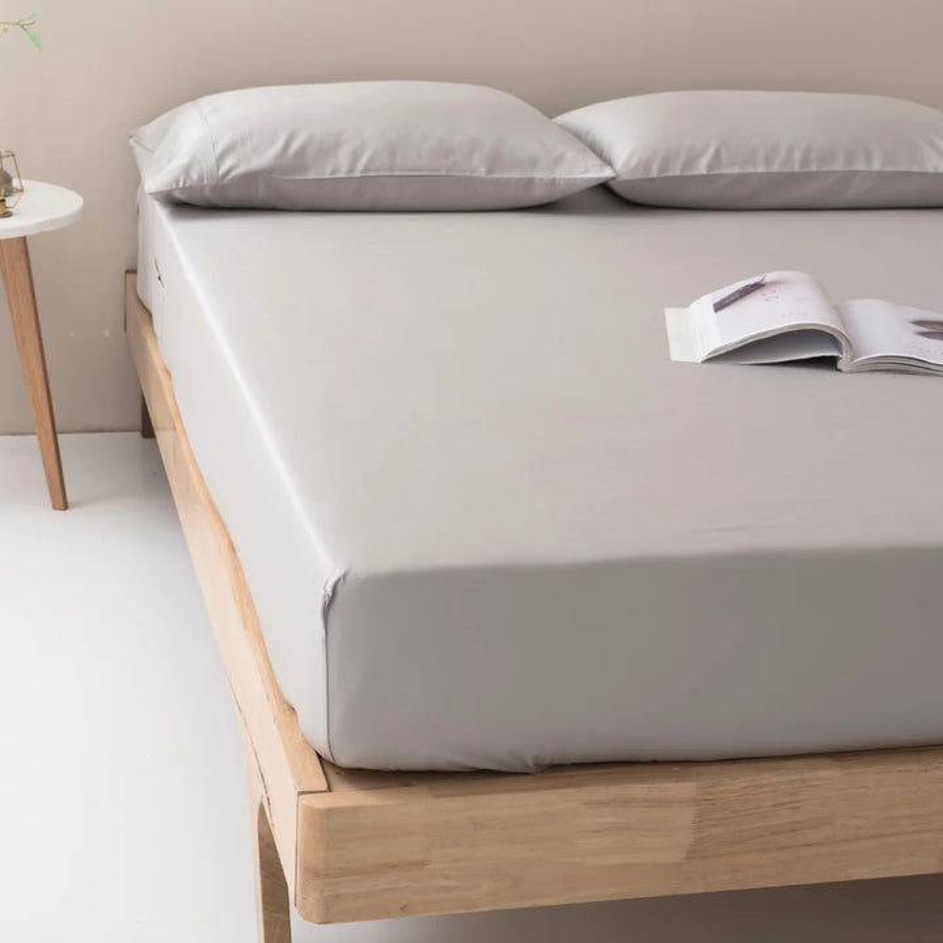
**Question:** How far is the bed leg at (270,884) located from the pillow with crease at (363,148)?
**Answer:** Close to 125 centimeters.

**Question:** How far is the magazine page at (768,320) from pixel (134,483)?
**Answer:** Roughly 121 centimeters.

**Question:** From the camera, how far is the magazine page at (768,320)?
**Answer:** Its depth is about 255 centimeters.

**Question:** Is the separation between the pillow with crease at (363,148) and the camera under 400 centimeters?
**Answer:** yep

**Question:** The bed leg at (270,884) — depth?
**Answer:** 224 centimeters from the camera.

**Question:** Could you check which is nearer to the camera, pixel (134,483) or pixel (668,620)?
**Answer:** Pixel (668,620) is closer.

